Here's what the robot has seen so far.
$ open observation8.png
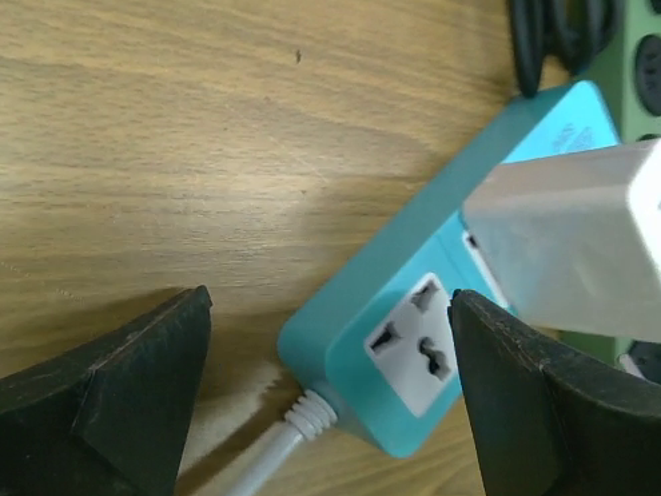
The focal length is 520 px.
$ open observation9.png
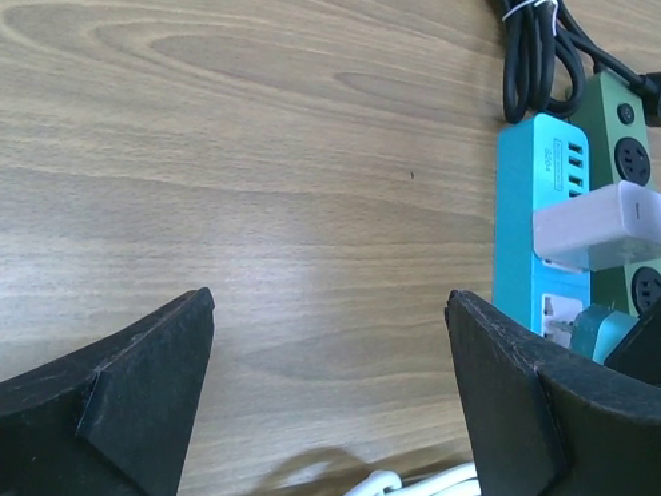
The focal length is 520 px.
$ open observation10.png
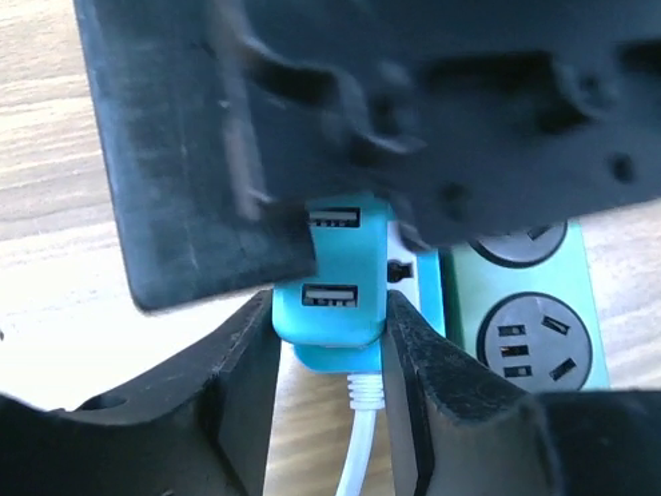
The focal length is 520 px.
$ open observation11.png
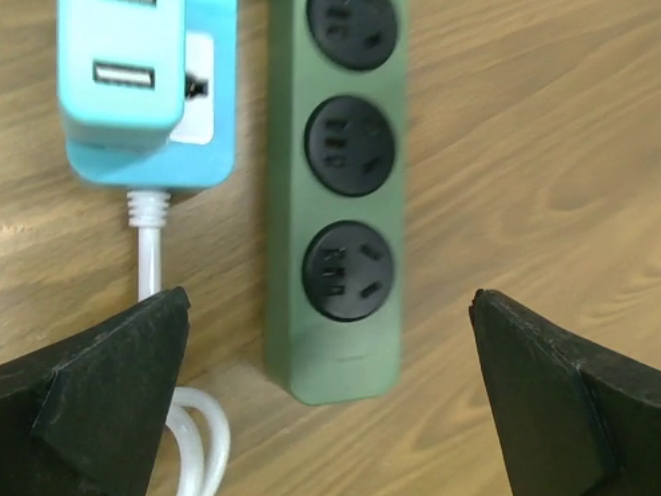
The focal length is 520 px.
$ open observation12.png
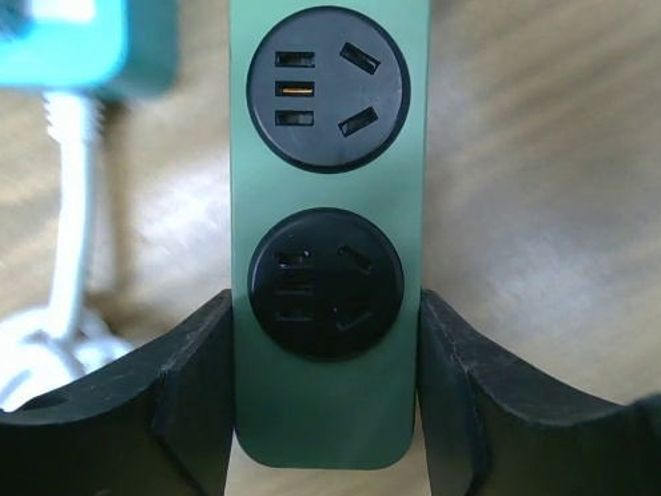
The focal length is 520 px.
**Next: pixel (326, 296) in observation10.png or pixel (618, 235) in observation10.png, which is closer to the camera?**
pixel (326, 296) in observation10.png

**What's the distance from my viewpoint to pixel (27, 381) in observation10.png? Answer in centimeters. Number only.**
19.2

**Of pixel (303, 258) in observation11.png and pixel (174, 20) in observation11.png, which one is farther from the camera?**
pixel (303, 258) in observation11.png

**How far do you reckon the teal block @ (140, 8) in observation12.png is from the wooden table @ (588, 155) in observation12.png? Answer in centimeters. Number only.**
12.2

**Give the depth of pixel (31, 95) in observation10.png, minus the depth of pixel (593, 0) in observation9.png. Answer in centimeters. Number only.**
-18.8

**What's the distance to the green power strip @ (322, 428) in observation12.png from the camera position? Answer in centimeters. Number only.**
12.9

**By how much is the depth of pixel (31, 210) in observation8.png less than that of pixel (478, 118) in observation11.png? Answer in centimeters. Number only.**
11.0

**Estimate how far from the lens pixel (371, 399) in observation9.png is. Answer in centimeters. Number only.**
26.3

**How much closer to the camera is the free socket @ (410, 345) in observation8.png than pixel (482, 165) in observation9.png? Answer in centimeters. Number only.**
16.3

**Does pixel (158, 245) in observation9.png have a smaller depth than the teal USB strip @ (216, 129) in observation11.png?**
No

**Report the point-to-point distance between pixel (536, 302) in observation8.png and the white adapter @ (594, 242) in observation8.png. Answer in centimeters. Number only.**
4.0

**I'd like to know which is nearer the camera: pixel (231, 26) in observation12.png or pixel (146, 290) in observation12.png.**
pixel (231, 26) in observation12.png

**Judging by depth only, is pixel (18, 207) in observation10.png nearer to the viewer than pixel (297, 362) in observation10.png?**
No

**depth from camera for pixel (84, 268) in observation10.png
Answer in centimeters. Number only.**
20.1

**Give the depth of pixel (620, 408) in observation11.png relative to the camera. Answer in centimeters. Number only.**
6.9

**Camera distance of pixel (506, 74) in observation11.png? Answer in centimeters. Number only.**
25.0

